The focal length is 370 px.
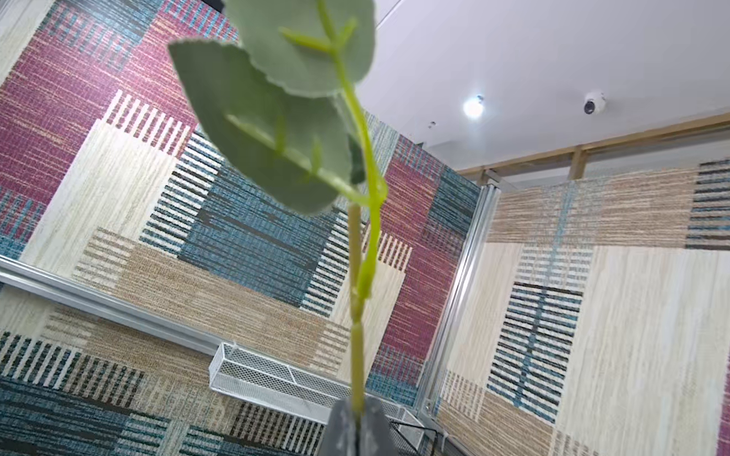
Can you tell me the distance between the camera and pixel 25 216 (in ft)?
1.93

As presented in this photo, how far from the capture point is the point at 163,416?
0.68 m

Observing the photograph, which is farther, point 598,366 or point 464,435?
point 464,435

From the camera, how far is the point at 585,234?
27.60 inches

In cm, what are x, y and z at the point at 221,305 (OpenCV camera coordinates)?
(-27.7, 13.8, 71.7)

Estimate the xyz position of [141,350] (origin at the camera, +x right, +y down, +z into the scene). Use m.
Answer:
(-0.398, 0.203, 0.662)

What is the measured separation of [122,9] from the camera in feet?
2.03

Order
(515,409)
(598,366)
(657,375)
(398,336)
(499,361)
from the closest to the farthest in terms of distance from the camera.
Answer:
(657,375) → (598,366) → (515,409) → (499,361) → (398,336)

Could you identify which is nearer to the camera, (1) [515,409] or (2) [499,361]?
(1) [515,409]

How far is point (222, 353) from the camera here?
2.150 feet

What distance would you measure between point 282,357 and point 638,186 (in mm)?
718

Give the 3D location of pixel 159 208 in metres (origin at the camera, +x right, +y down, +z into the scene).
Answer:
(-0.374, -0.034, 0.668)

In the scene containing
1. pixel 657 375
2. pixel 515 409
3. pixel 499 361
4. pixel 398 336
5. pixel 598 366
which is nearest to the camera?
pixel 657 375

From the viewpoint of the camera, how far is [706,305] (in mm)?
513

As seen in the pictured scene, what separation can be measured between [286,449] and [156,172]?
22.46 inches

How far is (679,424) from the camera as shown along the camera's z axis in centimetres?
49.9

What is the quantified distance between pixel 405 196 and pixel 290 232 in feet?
0.94

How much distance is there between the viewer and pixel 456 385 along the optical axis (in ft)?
2.77

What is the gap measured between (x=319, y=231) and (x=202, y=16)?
0.45 meters

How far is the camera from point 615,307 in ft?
2.01

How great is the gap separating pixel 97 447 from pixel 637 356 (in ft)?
2.87

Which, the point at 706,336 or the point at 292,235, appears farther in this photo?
the point at 292,235

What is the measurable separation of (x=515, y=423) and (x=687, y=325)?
0.32 metres
